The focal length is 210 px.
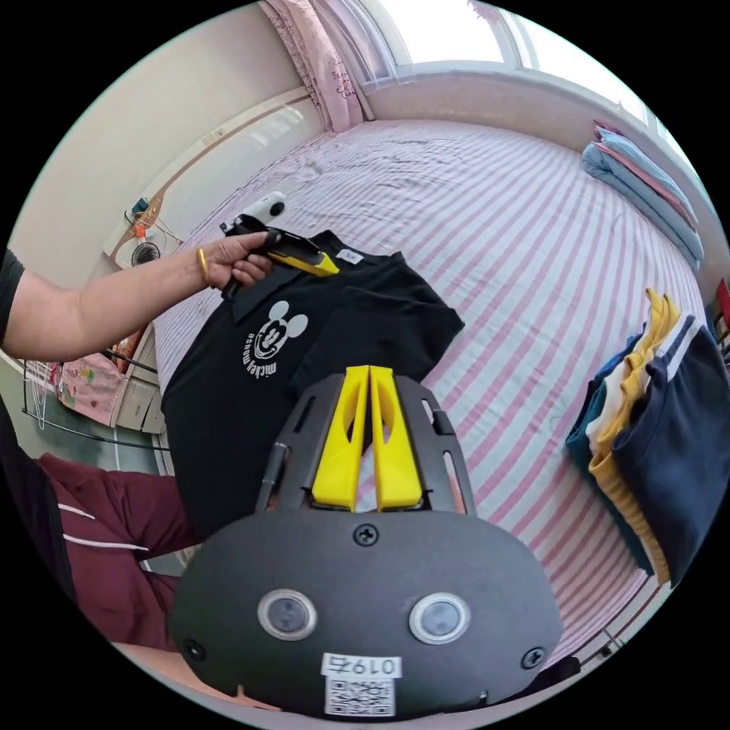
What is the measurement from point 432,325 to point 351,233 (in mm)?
264

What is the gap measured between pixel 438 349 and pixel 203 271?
30.4 centimetres

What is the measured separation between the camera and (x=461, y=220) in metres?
0.292

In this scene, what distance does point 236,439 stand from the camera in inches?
11.09

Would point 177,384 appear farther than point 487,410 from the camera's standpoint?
Yes

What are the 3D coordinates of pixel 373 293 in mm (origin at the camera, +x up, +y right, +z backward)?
(102, 9, -282)

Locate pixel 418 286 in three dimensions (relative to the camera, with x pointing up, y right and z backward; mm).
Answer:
(109, 69, -267)

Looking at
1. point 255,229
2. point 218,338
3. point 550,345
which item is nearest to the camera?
point 550,345

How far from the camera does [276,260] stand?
0.250 m

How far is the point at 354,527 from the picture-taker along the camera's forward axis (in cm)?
4.5

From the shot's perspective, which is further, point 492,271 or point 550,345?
point 492,271

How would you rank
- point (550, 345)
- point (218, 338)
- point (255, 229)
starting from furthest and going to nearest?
1. point (218, 338)
2. point (255, 229)
3. point (550, 345)

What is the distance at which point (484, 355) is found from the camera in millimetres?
216

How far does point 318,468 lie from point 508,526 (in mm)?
213

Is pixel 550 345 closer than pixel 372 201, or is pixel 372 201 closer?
pixel 550 345

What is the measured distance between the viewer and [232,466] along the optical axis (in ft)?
0.882

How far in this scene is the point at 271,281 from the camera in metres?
0.376

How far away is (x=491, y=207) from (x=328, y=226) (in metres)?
0.338

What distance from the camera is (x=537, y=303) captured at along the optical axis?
0.212 m

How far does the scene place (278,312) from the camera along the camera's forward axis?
1.115 ft

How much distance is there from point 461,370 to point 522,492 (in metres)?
0.144

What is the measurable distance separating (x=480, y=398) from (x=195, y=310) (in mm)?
729

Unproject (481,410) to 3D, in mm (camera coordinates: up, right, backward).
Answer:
(-43, 118, -197)
